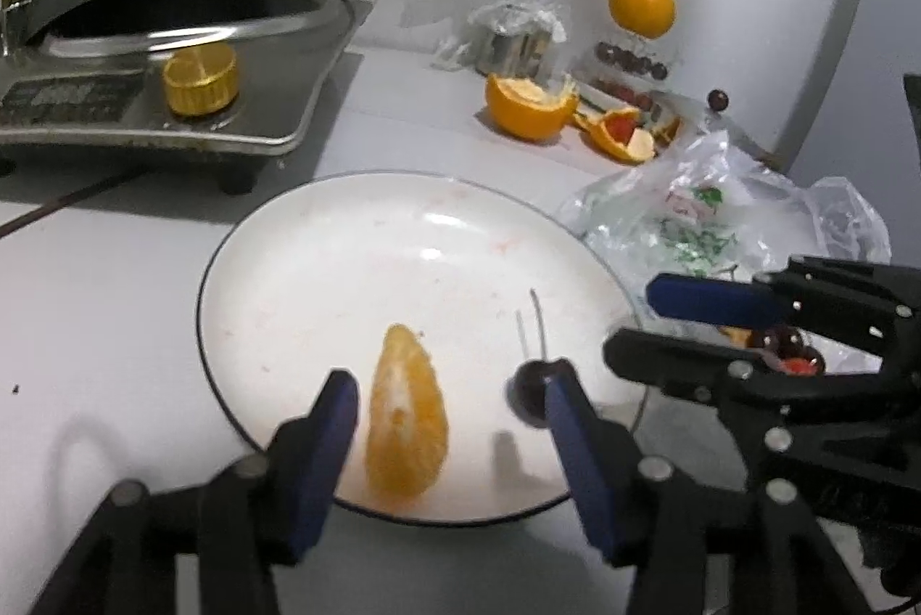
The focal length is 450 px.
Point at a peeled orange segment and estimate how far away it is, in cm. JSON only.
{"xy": [409, 420], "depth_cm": 12.7}
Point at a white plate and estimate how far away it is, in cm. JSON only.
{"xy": [304, 289], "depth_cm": 19.4}
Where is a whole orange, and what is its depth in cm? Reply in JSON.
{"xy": [642, 7], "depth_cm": 47.2}
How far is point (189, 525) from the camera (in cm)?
6.1
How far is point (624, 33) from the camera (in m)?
0.519
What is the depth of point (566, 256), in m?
0.226
